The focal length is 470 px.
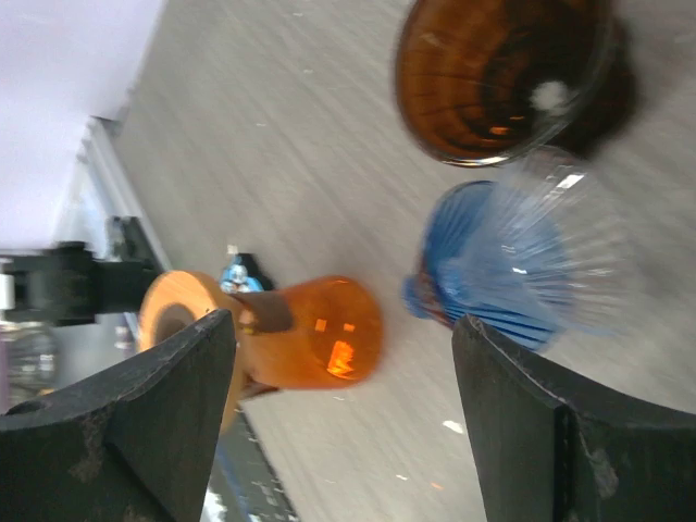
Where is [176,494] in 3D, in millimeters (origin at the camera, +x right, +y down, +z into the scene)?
(-37, 50, 100)

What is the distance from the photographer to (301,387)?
32.5 cm

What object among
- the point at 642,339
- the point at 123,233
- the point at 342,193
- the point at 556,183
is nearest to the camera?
the point at 642,339

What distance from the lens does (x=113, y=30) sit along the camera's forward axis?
63.4 centimetres

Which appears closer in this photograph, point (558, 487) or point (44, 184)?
point (558, 487)

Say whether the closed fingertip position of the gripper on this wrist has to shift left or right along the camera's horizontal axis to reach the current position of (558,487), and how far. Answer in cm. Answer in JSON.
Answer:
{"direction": "right", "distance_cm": 3.6}

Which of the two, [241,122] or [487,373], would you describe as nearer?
[487,373]

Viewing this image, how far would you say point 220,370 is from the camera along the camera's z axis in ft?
0.438

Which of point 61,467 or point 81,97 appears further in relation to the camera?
point 81,97

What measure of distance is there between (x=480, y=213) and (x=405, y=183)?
0.331 ft

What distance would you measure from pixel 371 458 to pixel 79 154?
665 mm

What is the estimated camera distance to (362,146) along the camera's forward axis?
36.4cm

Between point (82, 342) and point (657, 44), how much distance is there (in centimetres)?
81.6

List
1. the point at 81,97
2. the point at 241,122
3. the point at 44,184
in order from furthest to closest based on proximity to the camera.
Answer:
the point at 44,184 > the point at 81,97 > the point at 241,122

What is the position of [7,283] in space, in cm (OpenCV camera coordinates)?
(-33.4, 2.2, 45.9)

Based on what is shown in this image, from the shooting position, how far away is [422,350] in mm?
328

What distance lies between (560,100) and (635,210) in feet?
0.245

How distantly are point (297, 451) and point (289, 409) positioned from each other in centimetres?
3.7

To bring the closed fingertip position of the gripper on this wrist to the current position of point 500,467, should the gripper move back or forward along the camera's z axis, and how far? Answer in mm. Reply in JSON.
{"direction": "back", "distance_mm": 46}

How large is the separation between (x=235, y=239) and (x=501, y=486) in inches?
16.10

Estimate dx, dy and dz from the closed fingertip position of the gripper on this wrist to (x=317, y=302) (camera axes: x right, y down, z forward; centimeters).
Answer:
(-2.0, 0.9, 18.1)

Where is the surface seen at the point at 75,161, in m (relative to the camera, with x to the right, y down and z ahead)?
(-0.431, -0.158, 0.747)

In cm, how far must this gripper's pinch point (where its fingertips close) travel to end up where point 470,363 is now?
4.2

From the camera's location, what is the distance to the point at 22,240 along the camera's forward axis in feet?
2.624

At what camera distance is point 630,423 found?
2.41 inches

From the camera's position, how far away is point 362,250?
1.195 ft

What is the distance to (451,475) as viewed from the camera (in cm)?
31.2
